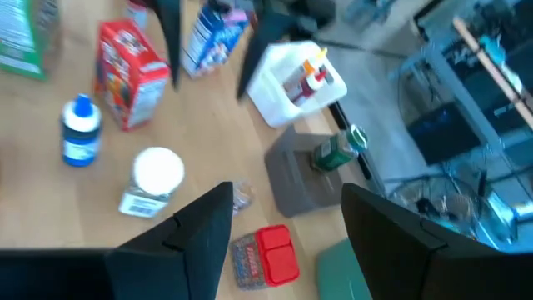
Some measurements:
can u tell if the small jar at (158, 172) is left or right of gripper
Left
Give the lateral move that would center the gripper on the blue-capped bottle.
Left by 18.3 cm
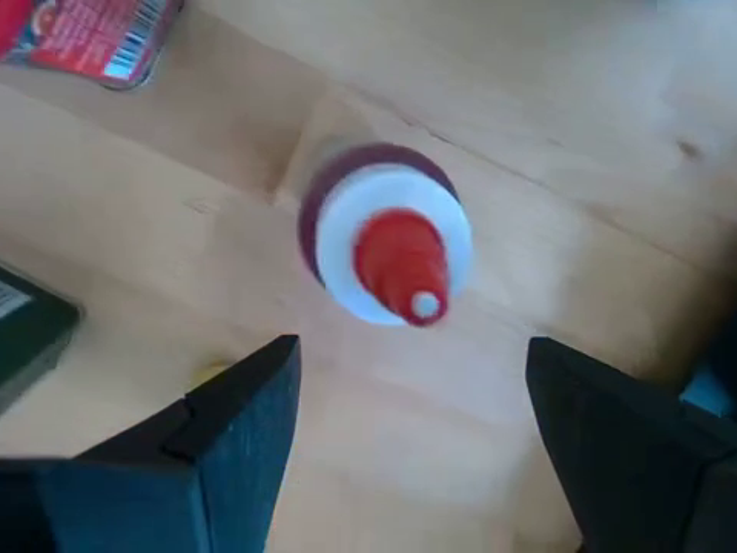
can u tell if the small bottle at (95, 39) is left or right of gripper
Left
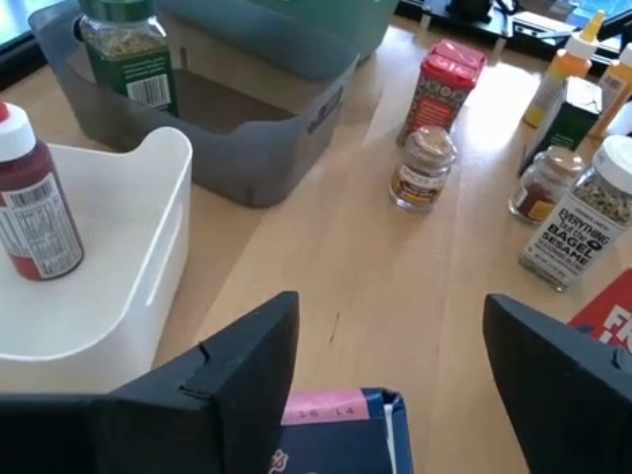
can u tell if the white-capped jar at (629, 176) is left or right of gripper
Right
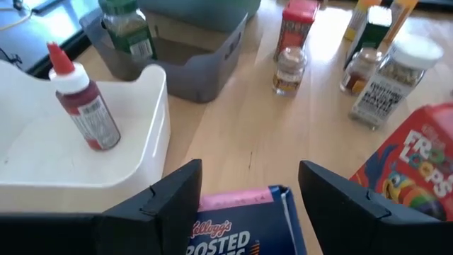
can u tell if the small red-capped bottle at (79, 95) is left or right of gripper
Left
